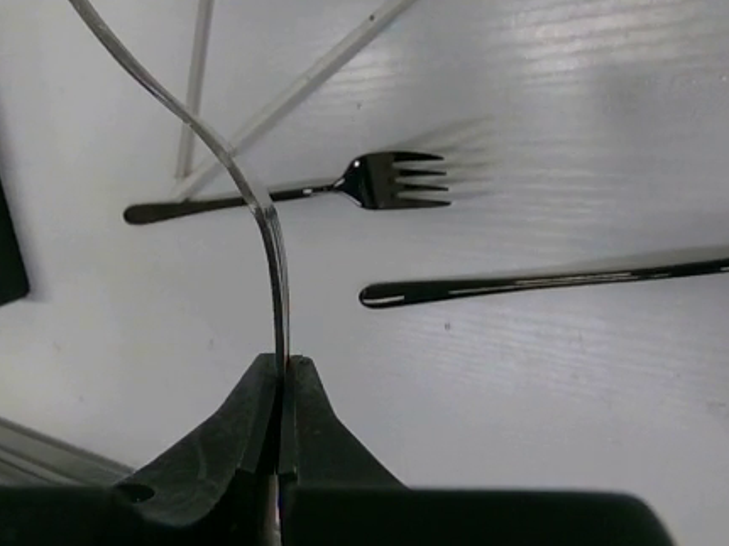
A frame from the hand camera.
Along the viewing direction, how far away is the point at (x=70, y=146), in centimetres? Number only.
37.8
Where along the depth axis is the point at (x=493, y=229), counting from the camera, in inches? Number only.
10.0
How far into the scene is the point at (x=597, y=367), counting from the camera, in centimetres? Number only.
24.7
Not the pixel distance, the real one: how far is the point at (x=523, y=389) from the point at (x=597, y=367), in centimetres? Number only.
3.1
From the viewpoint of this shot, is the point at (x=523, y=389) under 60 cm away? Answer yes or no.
Yes
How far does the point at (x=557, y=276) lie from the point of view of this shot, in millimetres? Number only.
245
